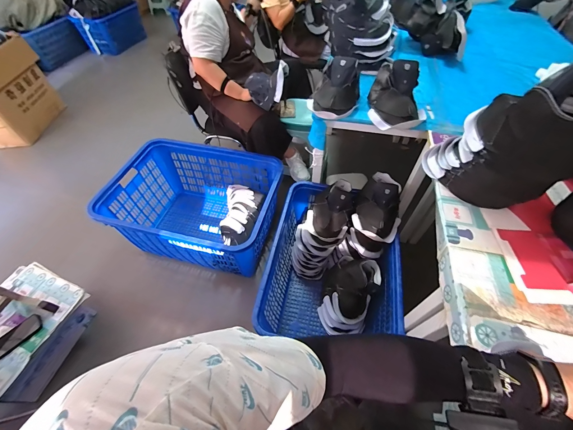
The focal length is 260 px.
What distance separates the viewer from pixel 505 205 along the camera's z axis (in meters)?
0.663

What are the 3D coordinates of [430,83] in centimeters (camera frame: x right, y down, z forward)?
(62.6, -57.4, 111.3)

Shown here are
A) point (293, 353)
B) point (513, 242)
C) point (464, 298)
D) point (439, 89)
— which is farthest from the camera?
point (439, 89)

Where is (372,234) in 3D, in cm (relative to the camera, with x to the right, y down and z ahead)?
(35.4, 7.9, 105.1)

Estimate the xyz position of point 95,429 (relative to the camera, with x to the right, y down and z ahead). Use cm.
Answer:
(-12.6, 14.1, 16.8)

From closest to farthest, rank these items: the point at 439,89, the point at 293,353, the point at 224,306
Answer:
1. the point at 293,353
2. the point at 439,89
3. the point at 224,306

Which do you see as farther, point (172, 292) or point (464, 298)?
point (172, 292)

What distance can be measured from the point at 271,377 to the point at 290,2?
229.8 centimetres

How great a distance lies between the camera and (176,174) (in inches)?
63.53

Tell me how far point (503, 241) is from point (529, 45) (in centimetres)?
161.8

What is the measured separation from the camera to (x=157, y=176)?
5.034 feet

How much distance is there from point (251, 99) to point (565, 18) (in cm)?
212.5

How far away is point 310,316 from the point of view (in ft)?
4.096

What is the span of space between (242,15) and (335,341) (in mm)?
1851

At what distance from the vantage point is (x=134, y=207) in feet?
4.651

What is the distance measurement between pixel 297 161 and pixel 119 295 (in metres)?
1.249

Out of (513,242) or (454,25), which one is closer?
(513,242)

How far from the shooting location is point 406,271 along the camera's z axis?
1510mm

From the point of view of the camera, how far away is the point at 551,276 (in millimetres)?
569

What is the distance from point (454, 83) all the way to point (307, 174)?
0.846 m

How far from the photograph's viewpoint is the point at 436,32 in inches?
47.76

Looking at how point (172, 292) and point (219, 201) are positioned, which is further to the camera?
point (219, 201)

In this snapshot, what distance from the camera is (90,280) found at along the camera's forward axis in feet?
4.489
